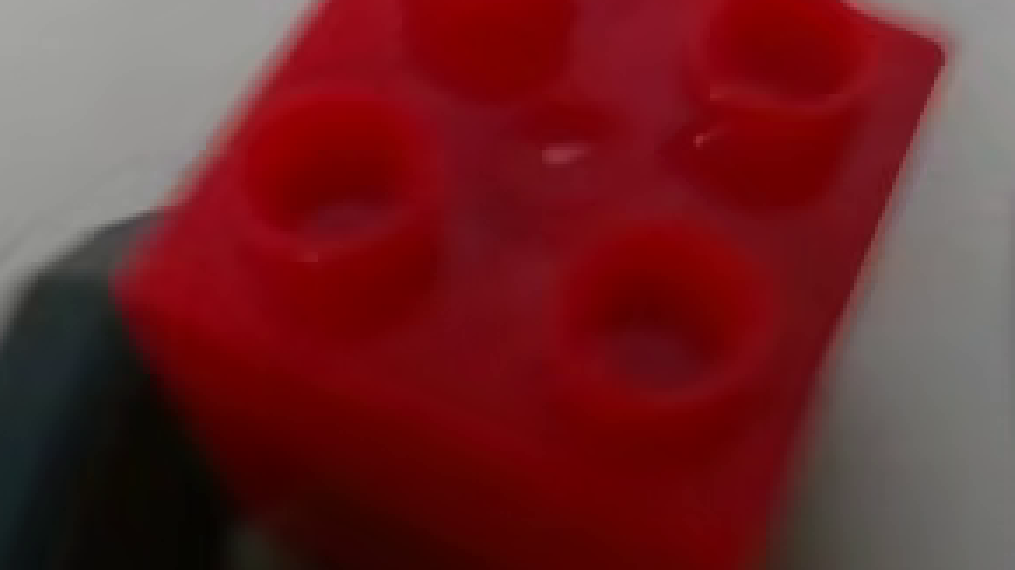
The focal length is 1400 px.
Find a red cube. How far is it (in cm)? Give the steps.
Position in the image: (491, 295)
Edges: (235, 117), (814, 391)
Apparent size = √((814 − 235)² + (391 − 117)²) = 641 px
True size ≈ 3.2 cm
Distance from the camera = focal length × true size / apparent size = 1400 × 3.2 / 641 = 7.0 cm
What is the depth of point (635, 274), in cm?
6.8
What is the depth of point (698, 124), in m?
0.074
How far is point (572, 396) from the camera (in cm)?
6.4
